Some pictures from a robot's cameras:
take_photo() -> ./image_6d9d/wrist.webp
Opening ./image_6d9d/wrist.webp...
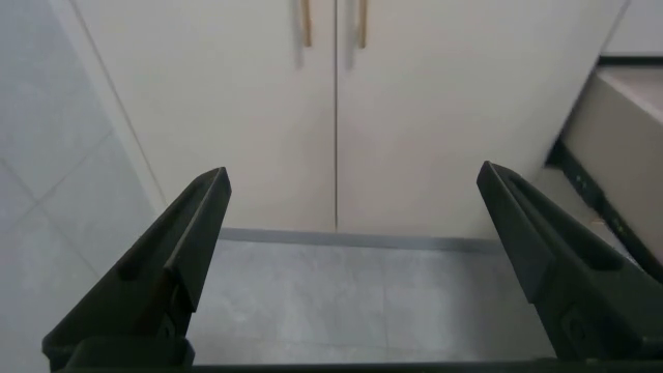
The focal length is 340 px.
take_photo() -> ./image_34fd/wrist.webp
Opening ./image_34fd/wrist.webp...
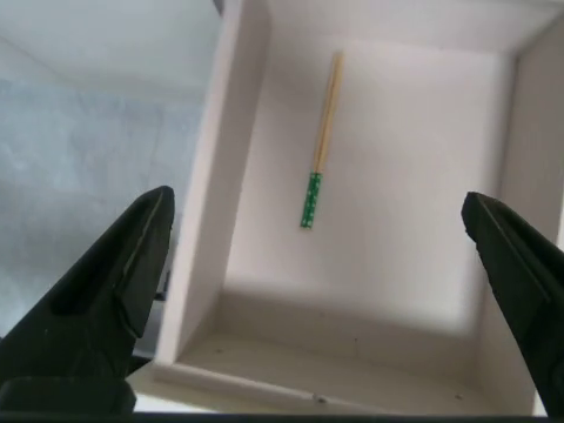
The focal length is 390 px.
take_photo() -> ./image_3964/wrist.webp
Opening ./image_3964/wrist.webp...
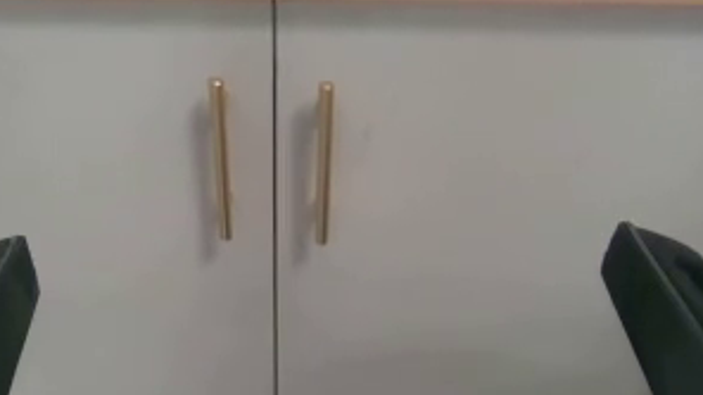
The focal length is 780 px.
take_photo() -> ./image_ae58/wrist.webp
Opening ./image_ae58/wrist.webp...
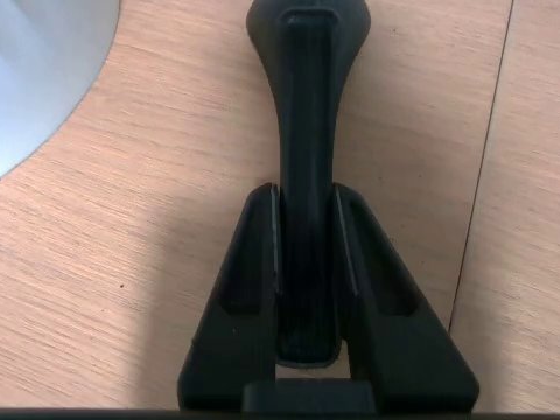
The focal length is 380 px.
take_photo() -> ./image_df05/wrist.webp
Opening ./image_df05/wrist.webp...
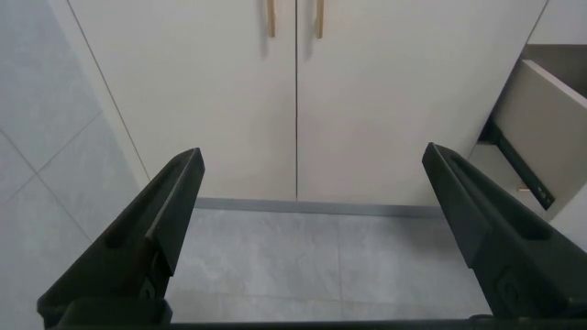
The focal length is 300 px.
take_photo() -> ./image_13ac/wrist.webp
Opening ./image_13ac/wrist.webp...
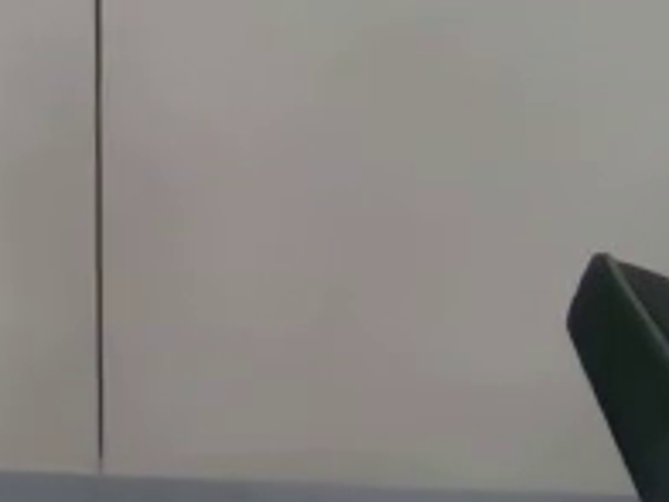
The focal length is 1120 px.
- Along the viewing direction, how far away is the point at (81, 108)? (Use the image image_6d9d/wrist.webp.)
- 56.7 centimetres
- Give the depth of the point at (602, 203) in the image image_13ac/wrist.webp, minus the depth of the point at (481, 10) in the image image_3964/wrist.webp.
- 13.6 centimetres
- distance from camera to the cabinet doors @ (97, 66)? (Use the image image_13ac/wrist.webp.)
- 60.2 centimetres
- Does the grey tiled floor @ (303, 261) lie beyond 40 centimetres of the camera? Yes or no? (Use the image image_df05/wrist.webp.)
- yes
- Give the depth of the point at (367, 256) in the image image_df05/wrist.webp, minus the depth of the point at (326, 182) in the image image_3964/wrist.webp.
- 21.4 centimetres
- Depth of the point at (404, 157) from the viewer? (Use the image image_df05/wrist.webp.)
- 69.8 centimetres
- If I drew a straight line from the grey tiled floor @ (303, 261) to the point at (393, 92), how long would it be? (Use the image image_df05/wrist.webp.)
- 49.5 centimetres
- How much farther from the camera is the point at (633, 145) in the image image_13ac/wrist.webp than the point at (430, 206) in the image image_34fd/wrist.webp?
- 19.0 centimetres
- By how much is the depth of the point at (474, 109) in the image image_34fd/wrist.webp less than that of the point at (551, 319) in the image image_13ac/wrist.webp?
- 26.7 centimetres
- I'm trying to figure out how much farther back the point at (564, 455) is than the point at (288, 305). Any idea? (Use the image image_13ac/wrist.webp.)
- 10.8 centimetres
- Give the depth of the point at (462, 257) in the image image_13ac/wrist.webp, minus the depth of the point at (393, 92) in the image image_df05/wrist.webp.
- 12.2 centimetres
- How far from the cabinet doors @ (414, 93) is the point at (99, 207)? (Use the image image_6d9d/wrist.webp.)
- 61.0 centimetres
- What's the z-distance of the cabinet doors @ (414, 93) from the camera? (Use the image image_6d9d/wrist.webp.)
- 56.3 centimetres
